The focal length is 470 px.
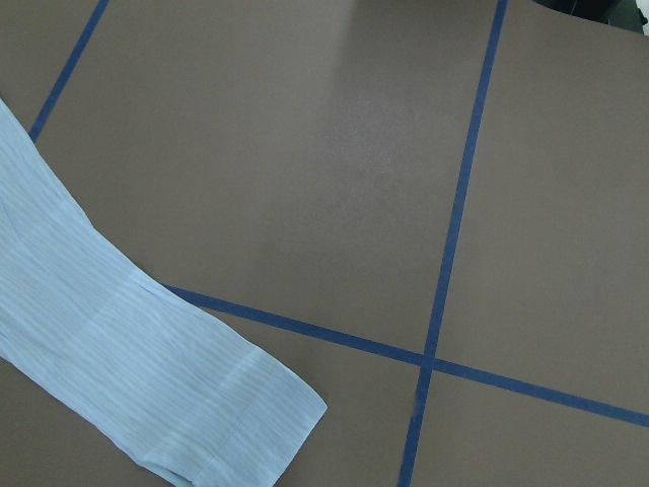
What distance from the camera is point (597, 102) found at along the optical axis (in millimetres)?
481

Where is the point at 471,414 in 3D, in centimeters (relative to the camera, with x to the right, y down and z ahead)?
(12.1, 14.3, 39.0)

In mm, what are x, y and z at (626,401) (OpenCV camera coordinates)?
(257, 136, 400)

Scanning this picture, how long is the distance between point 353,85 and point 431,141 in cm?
9.7

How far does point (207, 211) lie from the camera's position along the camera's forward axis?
0.43m

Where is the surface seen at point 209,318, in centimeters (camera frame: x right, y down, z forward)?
(-9.9, 6.5, 40.0)

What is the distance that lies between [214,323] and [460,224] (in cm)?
23.9

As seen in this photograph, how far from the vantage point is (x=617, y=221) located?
1.460ft

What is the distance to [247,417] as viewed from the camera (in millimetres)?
378

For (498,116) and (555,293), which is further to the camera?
(498,116)

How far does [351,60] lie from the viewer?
1.574ft

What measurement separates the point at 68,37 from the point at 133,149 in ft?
0.48

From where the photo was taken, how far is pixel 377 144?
45.5 centimetres

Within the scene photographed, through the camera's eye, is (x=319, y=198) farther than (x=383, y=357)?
Yes

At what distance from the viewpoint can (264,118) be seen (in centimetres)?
45.6

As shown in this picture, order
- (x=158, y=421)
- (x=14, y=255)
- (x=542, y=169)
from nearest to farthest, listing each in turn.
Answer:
(x=158, y=421), (x=14, y=255), (x=542, y=169)

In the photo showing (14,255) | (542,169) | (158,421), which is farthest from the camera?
(542,169)

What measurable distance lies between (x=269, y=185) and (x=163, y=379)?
0.19 m

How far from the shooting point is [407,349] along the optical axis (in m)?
0.40

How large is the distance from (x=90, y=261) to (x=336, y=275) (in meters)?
0.21

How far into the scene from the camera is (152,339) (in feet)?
1.29

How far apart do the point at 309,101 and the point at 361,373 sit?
26.3 cm

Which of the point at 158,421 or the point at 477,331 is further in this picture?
the point at 477,331
